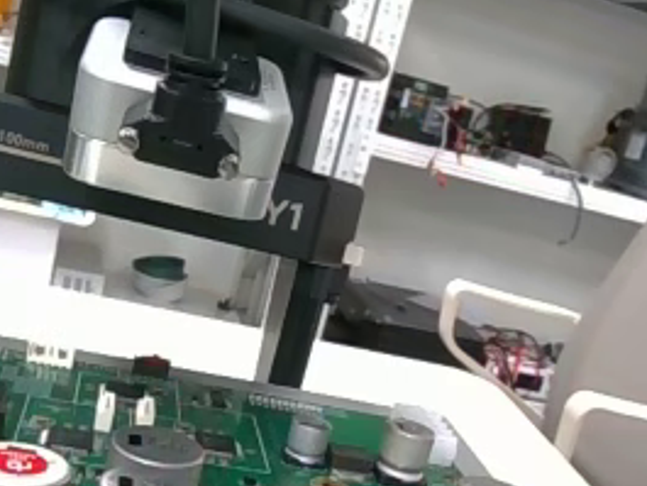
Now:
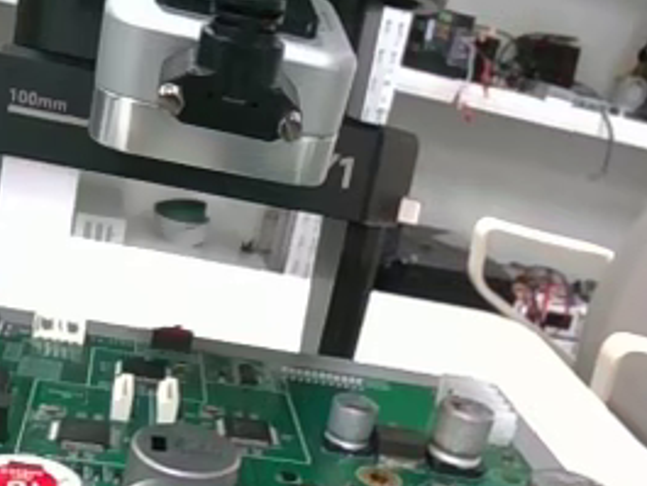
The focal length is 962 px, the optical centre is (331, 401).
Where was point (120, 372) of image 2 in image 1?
[104, 391]
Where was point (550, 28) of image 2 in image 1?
[522, 99]
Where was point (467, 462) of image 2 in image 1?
[410, 476]
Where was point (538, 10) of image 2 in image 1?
[510, 83]
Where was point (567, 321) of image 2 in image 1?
[538, 382]
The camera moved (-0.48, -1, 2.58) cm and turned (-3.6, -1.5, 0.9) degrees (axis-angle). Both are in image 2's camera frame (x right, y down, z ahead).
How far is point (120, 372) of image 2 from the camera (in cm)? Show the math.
In image 1: (104, 391)
Lens distortion: small
Without the rotation = (104, 391) rotated by (3.6, 1.5, -0.9) degrees = (129, 334)
Shift in y = 334 - 372 = -38 px
Pixels from centre = 334 - 401 = -67 px
Depth = (focal length · move down - pixels from centre · move ahead) / shift = (962 · (-1) - (-67) · 2.58) / (-38) = (-962 - (-172.86)) / (-38) = -789.14 / (-38) = 20.8 cm
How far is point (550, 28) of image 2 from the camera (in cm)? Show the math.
In image 1: (522, 99)
Lens distortion: small
Without the rotation = (522, 99) rotated by (3.6, 1.5, -0.9) degrees = (548, 26)
Shift in x = 548 - 550 = -2 px, too small to triangulate
Estimated depth ≈ 273.0 cm
